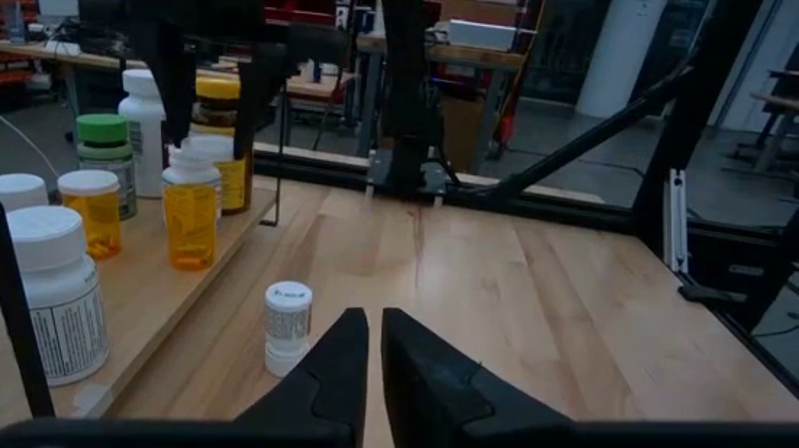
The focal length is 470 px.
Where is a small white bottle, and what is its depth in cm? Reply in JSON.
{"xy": [47, 226], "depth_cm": 24.4}
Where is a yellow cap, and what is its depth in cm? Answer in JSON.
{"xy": [213, 87], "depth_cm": 45.9}
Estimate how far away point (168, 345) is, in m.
0.38
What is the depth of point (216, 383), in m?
0.35
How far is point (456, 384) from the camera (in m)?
0.07
